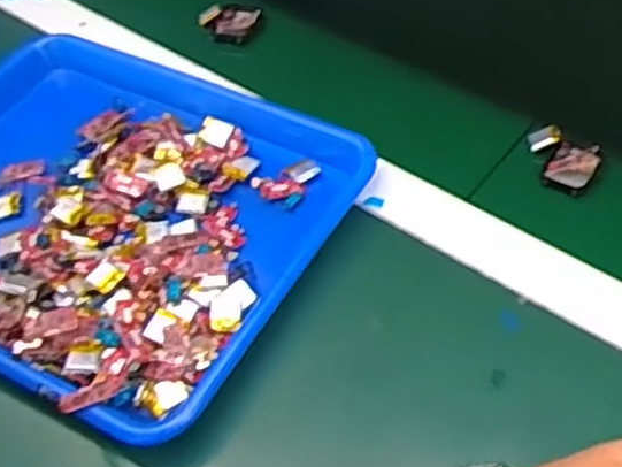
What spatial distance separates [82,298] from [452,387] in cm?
24.4

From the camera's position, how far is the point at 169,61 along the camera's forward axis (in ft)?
2.67

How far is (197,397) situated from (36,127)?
1.068 ft

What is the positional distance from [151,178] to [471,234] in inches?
8.97

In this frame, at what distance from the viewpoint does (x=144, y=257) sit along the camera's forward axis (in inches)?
22.13

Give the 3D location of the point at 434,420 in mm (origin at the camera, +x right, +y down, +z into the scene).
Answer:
(73, 108, 478)

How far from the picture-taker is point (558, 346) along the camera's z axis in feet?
1.58

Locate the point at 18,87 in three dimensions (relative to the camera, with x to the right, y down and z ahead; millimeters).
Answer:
(-226, -117, 694)

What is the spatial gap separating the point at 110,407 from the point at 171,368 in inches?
1.55

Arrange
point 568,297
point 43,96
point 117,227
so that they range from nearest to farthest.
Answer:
1. point 568,297
2. point 117,227
3. point 43,96

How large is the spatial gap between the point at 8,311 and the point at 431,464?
27.8 centimetres

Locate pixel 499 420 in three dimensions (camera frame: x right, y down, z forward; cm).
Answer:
(11.1, 10.9, 47.2)

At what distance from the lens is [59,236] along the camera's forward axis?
1.934ft

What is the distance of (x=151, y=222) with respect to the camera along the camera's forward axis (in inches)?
23.28

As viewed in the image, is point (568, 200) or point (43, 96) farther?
point (43, 96)

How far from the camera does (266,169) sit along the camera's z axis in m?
0.61

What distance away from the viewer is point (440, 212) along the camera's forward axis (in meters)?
0.57

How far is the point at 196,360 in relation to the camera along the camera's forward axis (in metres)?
0.51

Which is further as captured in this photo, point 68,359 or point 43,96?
point 43,96

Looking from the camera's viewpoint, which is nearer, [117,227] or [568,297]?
[568,297]

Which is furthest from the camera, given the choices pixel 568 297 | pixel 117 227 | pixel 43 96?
pixel 43 96

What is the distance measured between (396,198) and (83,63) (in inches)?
12.24

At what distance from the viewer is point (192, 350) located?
0.52 meters
